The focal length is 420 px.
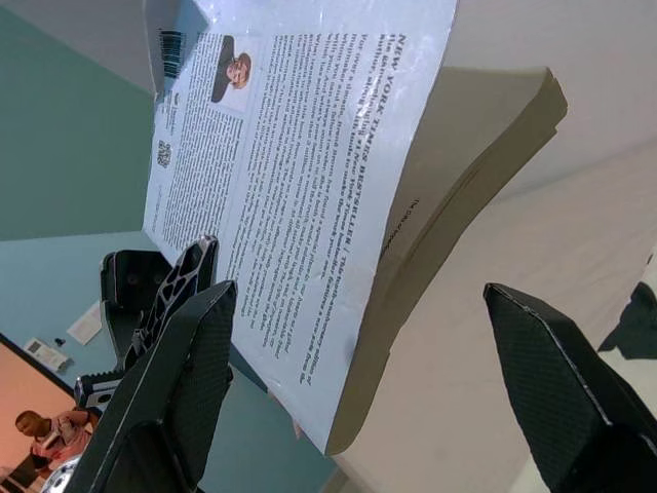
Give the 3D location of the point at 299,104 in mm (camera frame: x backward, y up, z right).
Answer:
(-147, 48, -10)

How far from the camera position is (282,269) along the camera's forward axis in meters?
0.152

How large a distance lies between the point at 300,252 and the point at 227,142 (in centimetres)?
7.3

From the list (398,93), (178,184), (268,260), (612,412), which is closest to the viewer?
(612,412)

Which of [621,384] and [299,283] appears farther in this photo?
[299,283]

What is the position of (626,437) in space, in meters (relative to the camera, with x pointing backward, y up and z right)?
(-0.064, -0.030, 0.046)

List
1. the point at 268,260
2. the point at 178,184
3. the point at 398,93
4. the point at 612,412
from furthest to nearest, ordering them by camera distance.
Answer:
1. the point at 178,184
2. the point at 268,260
3. the point at 398,93
4. the point at 612,412

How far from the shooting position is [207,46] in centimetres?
20.3

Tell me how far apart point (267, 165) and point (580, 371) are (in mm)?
123

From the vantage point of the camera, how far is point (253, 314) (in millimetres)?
165

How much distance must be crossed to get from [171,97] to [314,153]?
14.3 centimetres

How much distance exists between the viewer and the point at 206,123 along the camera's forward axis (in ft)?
0.664

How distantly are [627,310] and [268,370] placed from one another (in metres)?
0.555

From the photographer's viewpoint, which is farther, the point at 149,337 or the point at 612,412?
the point at 149,337

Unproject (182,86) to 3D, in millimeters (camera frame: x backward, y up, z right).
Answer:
(-228, 84, -79)

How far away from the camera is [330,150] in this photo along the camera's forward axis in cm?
13.3

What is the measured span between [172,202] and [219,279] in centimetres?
7.4

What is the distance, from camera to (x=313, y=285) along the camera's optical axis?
14.0cm

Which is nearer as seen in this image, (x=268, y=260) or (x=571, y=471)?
(x=571, y=471)

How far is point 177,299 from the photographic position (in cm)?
19.1

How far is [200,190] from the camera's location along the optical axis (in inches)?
8.04

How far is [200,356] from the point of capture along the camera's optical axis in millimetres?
82
